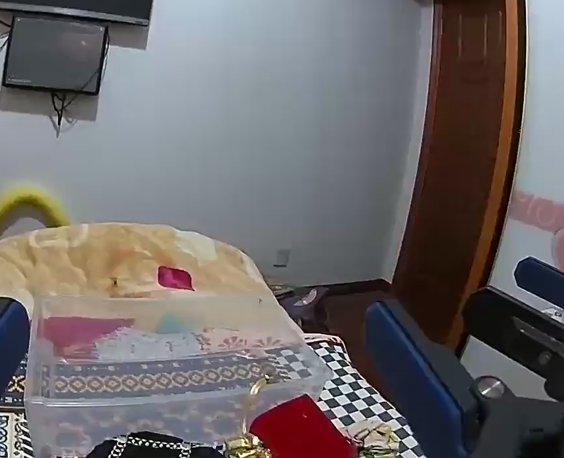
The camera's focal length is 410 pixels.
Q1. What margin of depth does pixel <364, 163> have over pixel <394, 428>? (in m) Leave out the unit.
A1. 1.94

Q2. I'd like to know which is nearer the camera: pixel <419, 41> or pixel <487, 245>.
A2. pixel <487, 245>

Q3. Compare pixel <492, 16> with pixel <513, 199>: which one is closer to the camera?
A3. pixel <513, 199>

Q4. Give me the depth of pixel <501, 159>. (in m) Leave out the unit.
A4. 1.30

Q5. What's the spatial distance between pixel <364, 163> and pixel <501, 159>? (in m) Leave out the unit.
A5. 1.08

